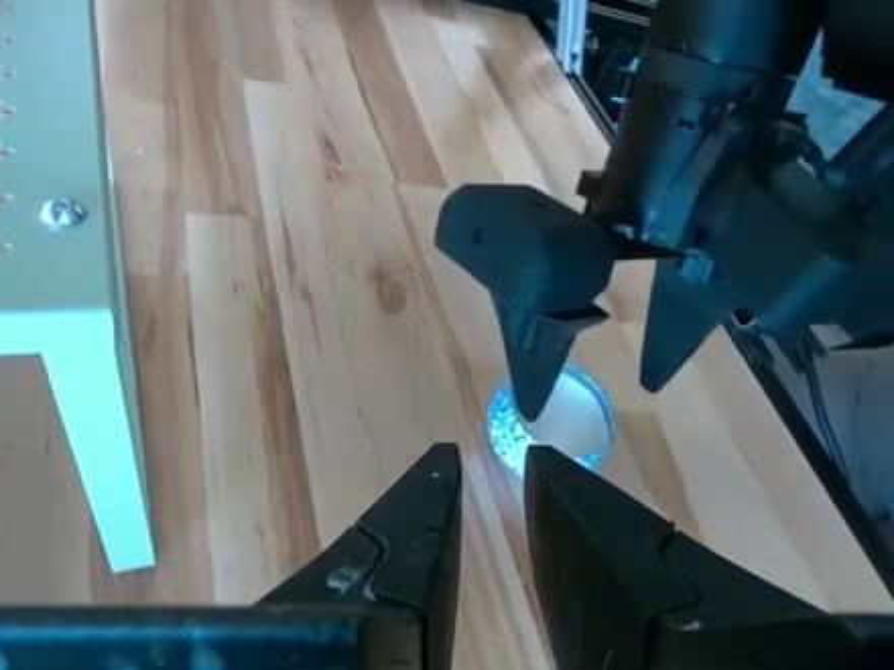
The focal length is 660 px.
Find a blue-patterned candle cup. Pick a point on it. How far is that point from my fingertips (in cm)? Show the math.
Where the fingertips would meet: at (504, 486), depth ≈ 11.0 cm
Blue-patterned candle cup: at (576, 427), depth ≈ 32.8 cm
Ahead = object depth − fingertip depth = 32.8 − 11.0 = 21.8 cm
Right of the fingertips ≈ 5.6 cm
Down from the fingertips ≈ 0.9 cm
Total distance = √(ahead² + right² + down²) = √(21.8² + 5.6² + 0.9²) = 22.5 cm
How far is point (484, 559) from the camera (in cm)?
30.0
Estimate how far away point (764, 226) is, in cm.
22.0
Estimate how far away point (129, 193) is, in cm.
36.6
